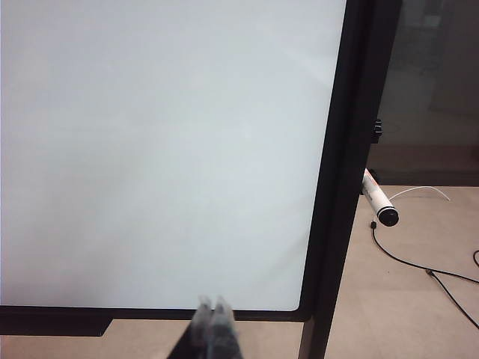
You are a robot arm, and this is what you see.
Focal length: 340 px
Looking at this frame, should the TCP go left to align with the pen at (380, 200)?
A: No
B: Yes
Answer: A
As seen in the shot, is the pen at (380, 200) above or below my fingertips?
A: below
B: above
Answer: B
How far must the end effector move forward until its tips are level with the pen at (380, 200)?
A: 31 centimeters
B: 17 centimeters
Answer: B
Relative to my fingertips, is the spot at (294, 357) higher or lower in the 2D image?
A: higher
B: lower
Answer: B
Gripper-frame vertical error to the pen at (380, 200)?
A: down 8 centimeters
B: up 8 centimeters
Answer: A
